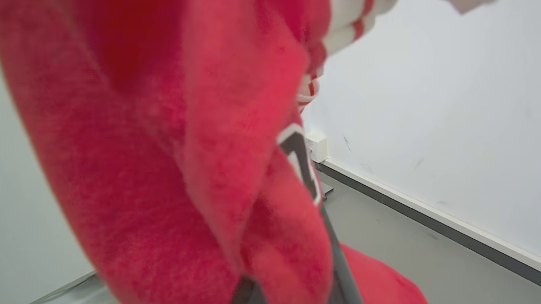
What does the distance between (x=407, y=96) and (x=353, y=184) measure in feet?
1.170

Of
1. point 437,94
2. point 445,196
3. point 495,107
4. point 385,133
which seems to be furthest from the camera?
point 385,133

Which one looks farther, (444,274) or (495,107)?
(444,274)

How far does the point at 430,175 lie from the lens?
617 millimetres

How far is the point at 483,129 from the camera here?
1.578 feet

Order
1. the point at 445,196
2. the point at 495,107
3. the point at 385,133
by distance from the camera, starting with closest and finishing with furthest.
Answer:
the point at 495,107 → the point at 445,196 → the point at 385,133

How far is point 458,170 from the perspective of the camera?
0.554 meters

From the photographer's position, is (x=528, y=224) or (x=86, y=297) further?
(x=86, y=297)

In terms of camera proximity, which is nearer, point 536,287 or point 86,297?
point 536,287

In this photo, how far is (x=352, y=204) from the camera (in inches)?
32.50

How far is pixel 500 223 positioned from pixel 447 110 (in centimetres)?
26.7

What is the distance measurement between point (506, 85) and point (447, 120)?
12.7cm

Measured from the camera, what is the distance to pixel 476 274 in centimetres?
54.3

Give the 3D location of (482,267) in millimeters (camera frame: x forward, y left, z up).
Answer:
(553, -477, -262)

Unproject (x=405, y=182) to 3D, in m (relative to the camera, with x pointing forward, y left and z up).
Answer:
(0.690, -0.359, -0.081)

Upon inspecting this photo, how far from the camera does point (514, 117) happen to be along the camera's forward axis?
430 millimetres

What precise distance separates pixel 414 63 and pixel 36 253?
0.849m

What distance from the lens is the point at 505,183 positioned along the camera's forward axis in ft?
1.572

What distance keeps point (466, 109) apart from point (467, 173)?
143 millimetres

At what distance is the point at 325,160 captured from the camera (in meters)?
0.940

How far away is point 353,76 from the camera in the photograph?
709 millimetres

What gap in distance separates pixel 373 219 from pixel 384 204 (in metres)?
0.066

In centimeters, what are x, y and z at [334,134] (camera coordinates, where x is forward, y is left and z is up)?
(86.4, -20.5, 5.4)
